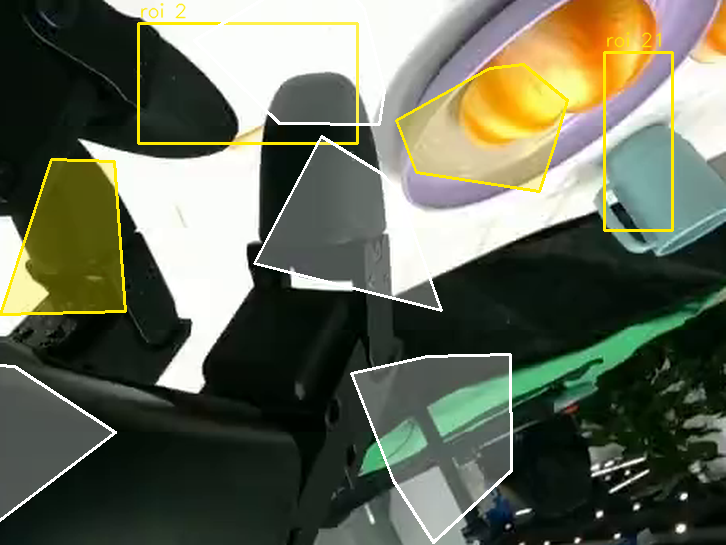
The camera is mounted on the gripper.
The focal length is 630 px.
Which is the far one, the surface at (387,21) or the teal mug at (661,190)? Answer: the teal mug at (661,190)
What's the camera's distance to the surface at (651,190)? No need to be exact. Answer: about 542 millimetres
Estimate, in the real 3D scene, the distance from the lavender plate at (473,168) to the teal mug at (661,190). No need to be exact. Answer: about 209 millimetres
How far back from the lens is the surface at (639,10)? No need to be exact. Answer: about 299 millimetres
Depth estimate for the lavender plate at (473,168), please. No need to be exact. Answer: about 421 millimetres
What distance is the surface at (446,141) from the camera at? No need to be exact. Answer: about 373 millimetres
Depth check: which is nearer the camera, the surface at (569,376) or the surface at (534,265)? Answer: the surface at (534,265)
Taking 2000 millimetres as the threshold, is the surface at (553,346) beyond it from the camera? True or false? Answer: false
